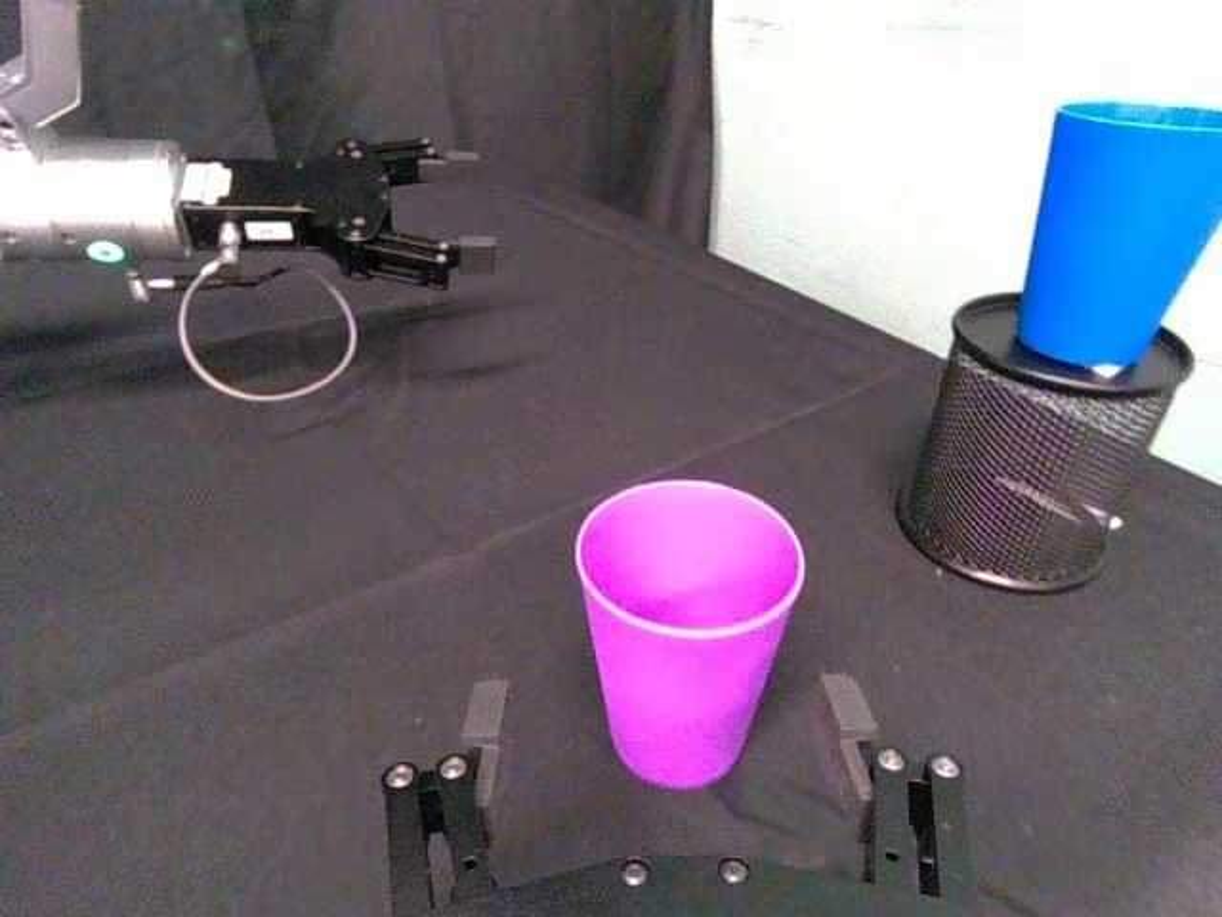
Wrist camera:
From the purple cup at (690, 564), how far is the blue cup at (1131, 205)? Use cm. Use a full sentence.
The 3D distance between the purple cup at (690, 564) and the blue cup at (1131, 205) comes to 18.3 cm.
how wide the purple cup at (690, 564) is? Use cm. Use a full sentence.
The width of the purple cup at (690, 564) is 5.5 cm.
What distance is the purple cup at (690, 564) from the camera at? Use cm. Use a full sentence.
The purple cup at (690, 564) lies at roughly 24.9 cm from the camera.
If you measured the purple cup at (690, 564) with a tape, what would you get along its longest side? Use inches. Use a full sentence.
Along its longest axis, the purple cup at (690, 564) measures 3.6 in.
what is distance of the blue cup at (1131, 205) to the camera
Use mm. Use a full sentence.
Looking through the camera, the blue cup at (1131, 205) is about 239 mm away.
